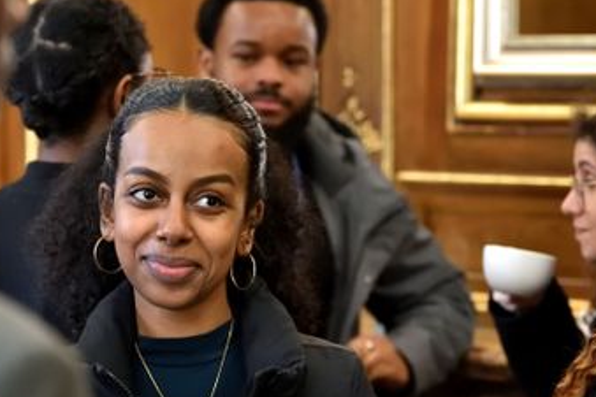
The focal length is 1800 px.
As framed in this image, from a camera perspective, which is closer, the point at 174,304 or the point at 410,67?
the point at 174,304

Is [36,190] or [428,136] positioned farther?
[428,136]

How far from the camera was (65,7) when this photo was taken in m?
3.07

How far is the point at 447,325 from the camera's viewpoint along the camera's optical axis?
12.0 feet

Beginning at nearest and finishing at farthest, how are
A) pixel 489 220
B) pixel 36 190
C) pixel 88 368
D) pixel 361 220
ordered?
pixel 88 368
pixel 36 190
pixel 361 220
pixel 489 220

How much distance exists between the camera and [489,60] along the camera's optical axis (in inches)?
166

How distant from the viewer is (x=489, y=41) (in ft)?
13.8

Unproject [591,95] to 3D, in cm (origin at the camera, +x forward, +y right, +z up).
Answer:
(408, 66, 23)

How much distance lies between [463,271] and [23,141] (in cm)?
146

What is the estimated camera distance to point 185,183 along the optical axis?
237 centimetres

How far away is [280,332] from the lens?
233cm

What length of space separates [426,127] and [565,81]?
0.39 metres

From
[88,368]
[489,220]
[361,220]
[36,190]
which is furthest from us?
[489,220]

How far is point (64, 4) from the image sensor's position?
3.08m

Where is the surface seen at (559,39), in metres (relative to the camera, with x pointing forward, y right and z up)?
(4.14, 0.60, 0.36)

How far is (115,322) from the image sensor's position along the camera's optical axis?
235 cm

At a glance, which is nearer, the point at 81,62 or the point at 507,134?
the point at 81,62

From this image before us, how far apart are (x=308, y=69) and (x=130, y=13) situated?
67 centimetres

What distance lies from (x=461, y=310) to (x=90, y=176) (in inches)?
51.8

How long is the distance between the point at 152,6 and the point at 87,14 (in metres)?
1.79

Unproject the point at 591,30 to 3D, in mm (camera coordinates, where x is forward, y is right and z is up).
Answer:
(4127, 670, 383)

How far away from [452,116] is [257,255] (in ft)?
6.01

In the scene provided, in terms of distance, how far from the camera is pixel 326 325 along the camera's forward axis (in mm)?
3488
